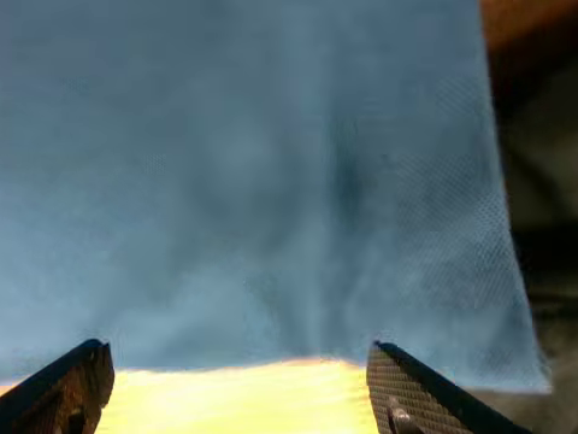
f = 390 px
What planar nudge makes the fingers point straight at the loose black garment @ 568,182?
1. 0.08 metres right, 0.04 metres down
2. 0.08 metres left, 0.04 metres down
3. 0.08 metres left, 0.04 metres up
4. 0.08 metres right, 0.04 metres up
4
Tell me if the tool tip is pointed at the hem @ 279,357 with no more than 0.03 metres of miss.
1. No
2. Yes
1
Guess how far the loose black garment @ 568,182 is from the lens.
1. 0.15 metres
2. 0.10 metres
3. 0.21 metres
2
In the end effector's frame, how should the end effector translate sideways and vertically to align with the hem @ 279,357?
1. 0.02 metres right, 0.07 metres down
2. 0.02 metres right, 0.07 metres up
1
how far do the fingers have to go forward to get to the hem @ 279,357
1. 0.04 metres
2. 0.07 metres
2
